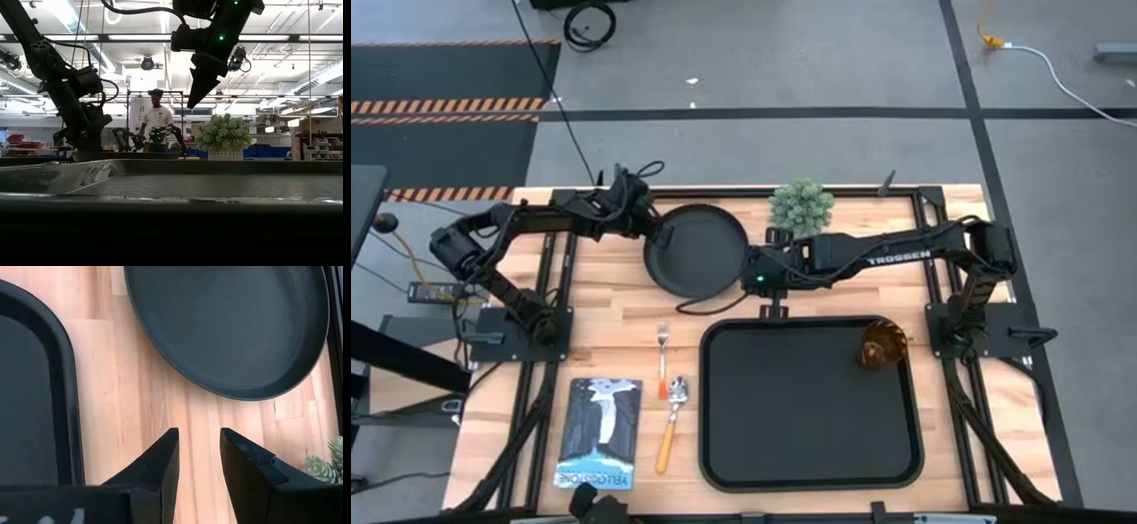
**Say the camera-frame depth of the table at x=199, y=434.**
~25.0 centimeters

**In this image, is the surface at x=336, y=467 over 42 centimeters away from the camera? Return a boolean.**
False

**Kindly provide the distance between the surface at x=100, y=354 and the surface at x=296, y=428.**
~25.6 centimeters

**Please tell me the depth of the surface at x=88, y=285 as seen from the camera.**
~22.8 centimeters

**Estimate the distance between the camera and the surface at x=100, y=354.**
~22.5 centimeters

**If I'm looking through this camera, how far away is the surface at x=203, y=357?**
~25.5 centimeters

